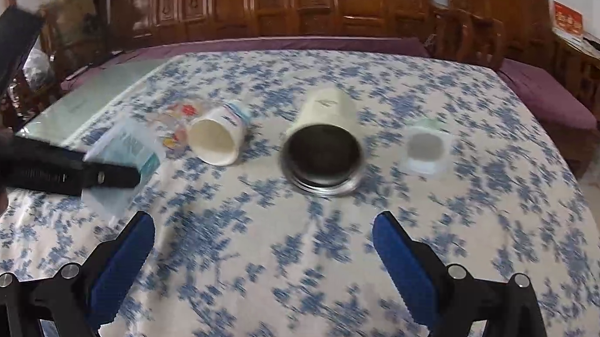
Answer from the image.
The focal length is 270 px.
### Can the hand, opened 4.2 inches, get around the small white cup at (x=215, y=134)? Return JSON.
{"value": true}

